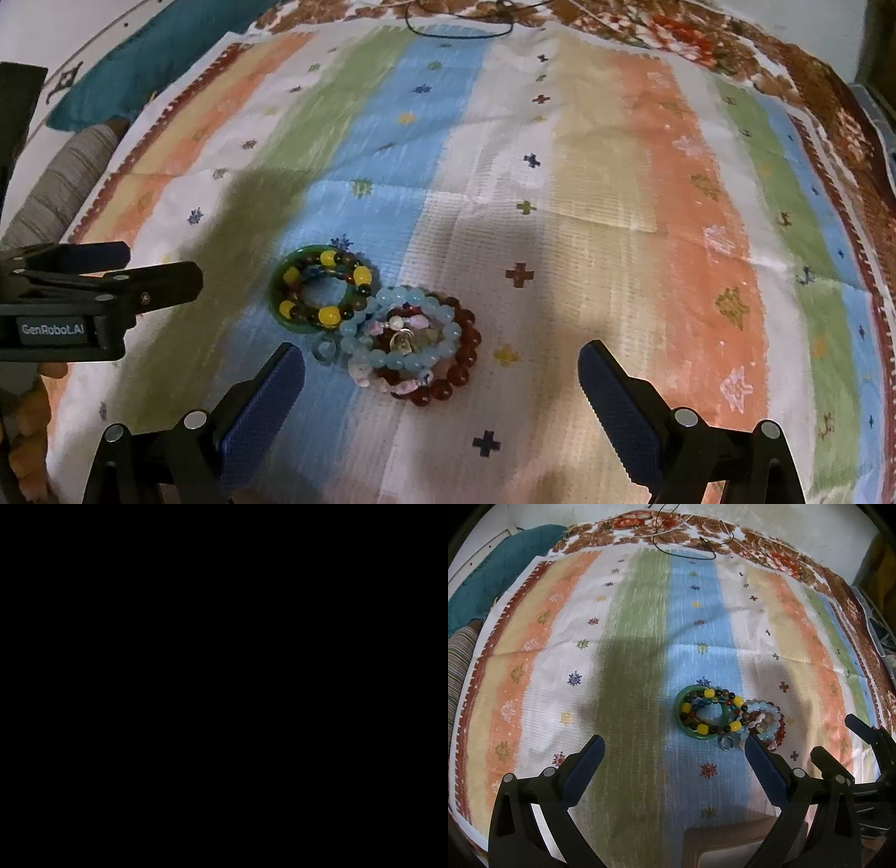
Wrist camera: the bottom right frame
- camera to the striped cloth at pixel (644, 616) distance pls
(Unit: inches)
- It's roughly 11.0 in from the lens.
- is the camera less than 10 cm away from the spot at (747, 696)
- No
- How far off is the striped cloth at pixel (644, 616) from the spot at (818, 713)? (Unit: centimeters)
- 37.6 cm
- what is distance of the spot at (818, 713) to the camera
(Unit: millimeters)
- About 244 mm from the camera.
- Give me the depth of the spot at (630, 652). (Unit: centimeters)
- It's about 24.9 cm away.
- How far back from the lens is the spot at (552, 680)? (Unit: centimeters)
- About 21.3 cm from the camera.
